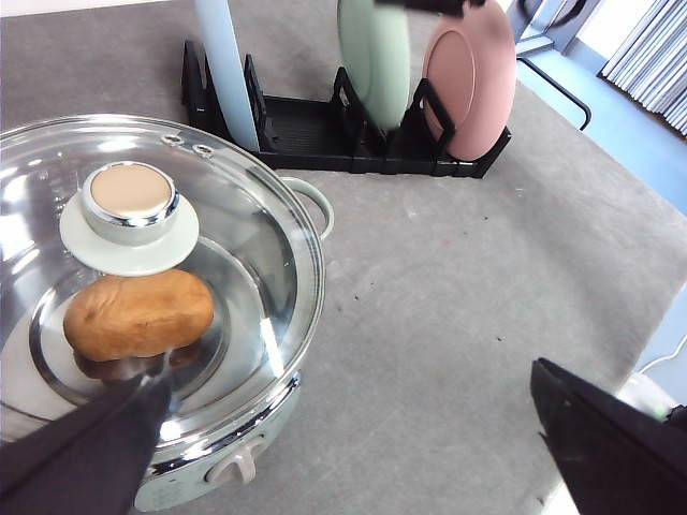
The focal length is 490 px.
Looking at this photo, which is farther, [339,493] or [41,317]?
[339,493]

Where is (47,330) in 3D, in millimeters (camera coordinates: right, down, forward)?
(-223, 54, 353)

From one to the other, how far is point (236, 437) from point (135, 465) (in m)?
0.197

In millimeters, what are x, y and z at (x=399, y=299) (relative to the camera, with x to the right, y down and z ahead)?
(46, 47, 529)

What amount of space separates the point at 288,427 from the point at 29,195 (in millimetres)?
258

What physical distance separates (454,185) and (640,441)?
632mm

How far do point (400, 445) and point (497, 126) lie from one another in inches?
15.06

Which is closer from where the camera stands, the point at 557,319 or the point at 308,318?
the point at 308,318

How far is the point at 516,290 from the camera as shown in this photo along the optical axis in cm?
59.9

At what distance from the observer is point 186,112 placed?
0.597 m

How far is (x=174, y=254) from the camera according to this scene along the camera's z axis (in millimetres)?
274

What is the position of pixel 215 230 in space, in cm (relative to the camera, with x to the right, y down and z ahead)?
(-12.1, -2.3, 41.7)

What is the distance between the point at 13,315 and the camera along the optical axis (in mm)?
344

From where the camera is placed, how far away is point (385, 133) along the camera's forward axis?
62.5 centimetres

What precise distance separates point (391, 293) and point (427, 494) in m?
0.200

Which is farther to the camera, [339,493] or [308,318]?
[339,493]

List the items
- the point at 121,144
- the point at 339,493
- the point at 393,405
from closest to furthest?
the point at 121,144 < the point at 339,493 < the point at 393,405

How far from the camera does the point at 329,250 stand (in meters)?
0.539

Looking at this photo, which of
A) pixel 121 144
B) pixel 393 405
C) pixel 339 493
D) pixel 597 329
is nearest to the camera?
pixel 121 144

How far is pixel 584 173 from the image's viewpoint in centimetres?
82.6

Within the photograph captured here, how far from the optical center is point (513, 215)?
69.0cm

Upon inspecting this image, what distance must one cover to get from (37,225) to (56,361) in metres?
0.096

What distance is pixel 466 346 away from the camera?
1.706ft
